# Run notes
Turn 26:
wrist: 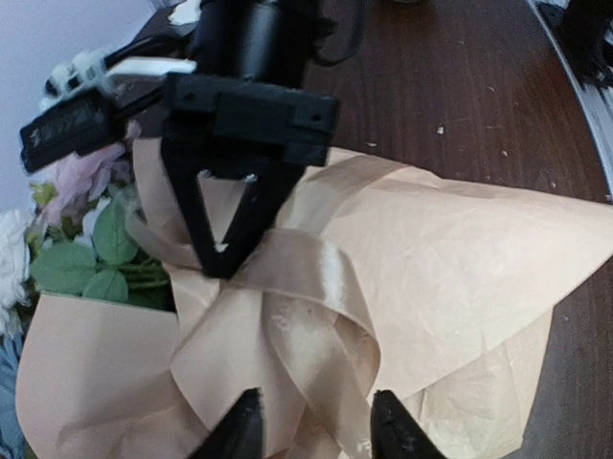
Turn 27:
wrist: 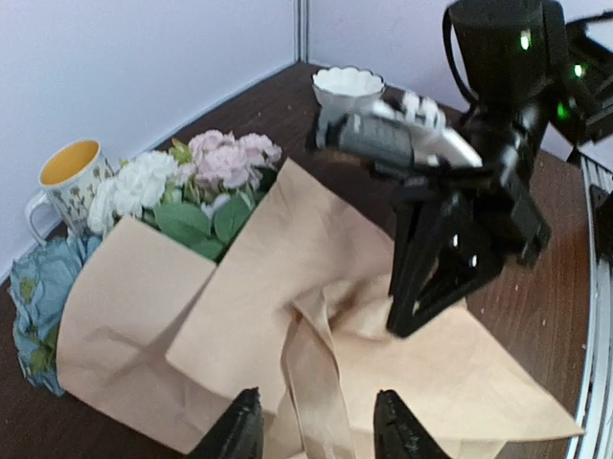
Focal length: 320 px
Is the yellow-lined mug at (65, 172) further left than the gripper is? yep
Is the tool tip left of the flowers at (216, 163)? nope
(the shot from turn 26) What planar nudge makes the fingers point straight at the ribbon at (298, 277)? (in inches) left: 0, then up: 1
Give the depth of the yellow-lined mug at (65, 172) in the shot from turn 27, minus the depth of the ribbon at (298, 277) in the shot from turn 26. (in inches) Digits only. 7
